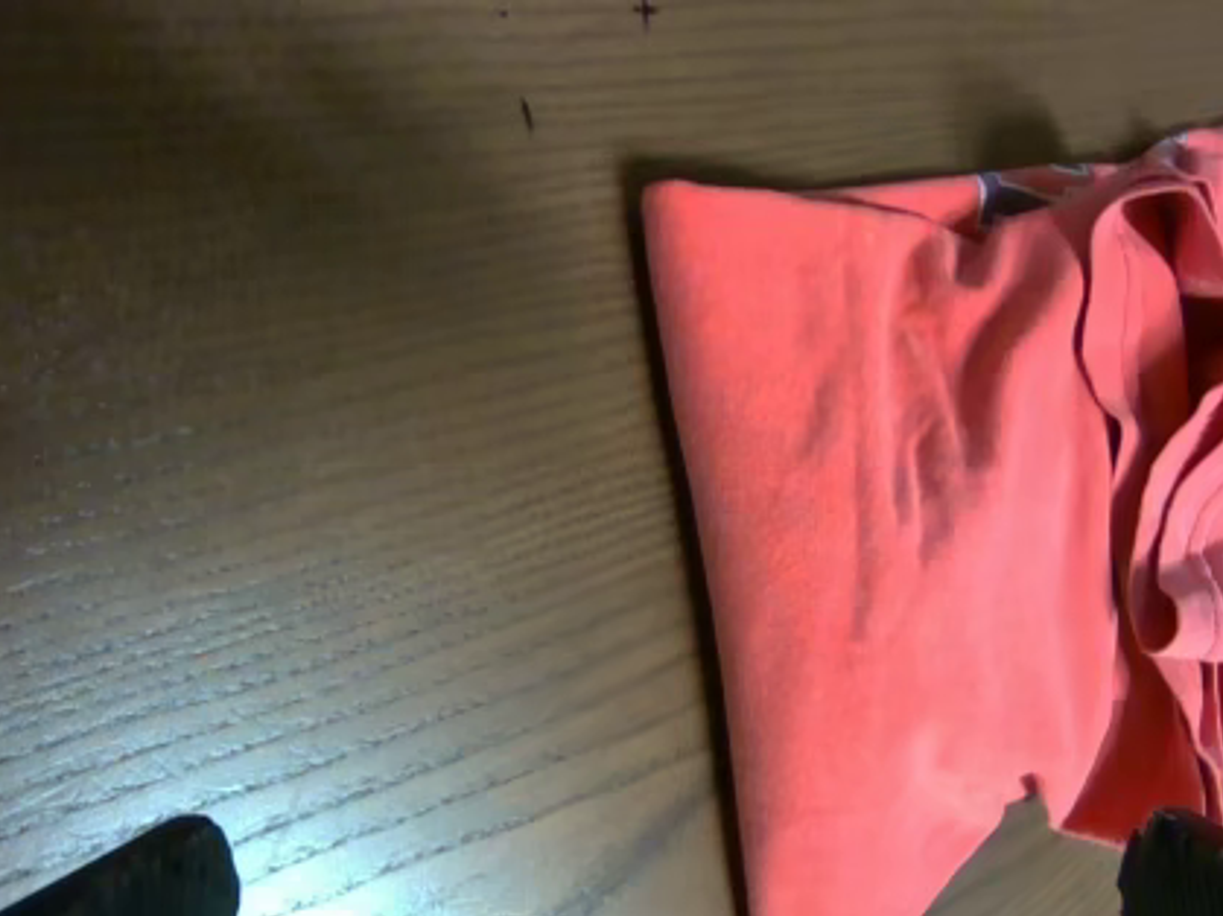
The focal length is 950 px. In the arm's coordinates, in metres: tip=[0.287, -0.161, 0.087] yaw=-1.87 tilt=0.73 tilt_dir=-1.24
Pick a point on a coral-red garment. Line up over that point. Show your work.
Coral-red garment: pixel (1034, 412)
Going straight down, the gripper lands at: (363, 683)
Offset right in the image ≈ 0.151 m
Offset up in the image ≈ 0.055 m
Image right, in the arm's axes = (cos(yaw), sin(yaw)) = (cos(-1.87), sin(-1.87)) = (-0.295, -0.956)
Image up, in the arm's axes = (-sin(yaw), cos(yaw)) = (0.956, -0.295)
Move = offset right · image right + offset up · image up = 0.151 · (-0.295, -0.956) + 0.055 · (0.956, -0.295) = (0.008, -0.161) m
Goal = tip + move = (0.287, -0.161) + (0.008, -0.161) = (0.295, -0.322) m
Length of the move = √(0.008² + (-0.161)²) = 0.161 m
Lined up already (within 0.02 m)? 0.161 ≥ 0.02, so no
